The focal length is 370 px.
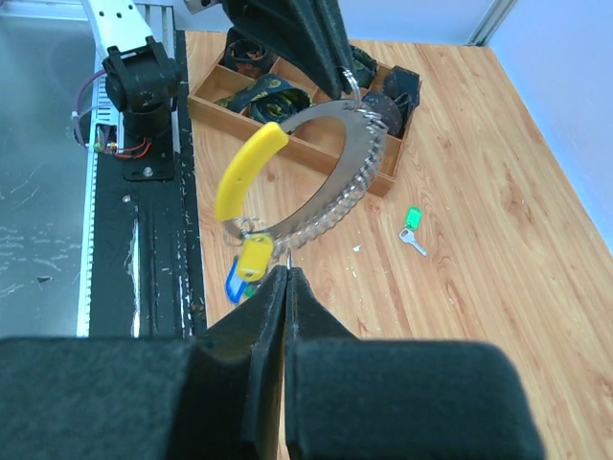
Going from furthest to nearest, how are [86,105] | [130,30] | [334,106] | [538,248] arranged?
[538,248] → [86,105] → [130,30] → [334,106]

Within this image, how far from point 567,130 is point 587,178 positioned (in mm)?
105

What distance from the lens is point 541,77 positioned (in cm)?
78.1

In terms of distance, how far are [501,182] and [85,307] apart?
2.292ft

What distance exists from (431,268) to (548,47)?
0.57 m

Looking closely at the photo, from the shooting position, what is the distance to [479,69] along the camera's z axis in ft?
2.76

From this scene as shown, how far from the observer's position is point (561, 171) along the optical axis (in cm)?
73.6

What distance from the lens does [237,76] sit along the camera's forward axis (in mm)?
612

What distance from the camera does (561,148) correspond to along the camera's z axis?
75.0cm

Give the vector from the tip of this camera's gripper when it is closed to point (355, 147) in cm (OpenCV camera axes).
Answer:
(3.5, -6.4, 5.8)

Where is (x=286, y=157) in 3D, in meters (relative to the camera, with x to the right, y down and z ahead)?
(-0.027, -0.114, 0.609)

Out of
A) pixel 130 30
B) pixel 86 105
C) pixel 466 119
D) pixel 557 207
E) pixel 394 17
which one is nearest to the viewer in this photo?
pixel 130 30

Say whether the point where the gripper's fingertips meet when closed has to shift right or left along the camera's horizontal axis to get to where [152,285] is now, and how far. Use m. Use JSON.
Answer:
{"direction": "left", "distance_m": 0.188}

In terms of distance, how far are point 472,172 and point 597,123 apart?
24.6 cm

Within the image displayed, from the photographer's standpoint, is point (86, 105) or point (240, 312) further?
point (86, 105)

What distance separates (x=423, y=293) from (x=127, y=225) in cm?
43.0

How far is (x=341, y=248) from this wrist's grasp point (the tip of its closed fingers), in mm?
413

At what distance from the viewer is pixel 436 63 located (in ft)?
2.67

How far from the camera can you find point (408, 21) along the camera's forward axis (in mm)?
849

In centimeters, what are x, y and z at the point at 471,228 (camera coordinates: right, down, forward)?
(28.3, 0.2, 62.4)

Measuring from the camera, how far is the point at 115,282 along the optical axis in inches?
18.38

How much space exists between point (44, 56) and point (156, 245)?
40.2cm

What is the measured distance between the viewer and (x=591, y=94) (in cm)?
68.7

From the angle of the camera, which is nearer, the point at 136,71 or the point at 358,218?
the point at 136,71

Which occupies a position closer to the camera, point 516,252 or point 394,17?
point 516,252

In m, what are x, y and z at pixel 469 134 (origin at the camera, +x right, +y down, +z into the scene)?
(0.328, -0.183, 0.730)

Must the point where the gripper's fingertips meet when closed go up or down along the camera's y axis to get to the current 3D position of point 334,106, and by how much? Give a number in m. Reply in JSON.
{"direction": "up", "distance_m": 0.082}
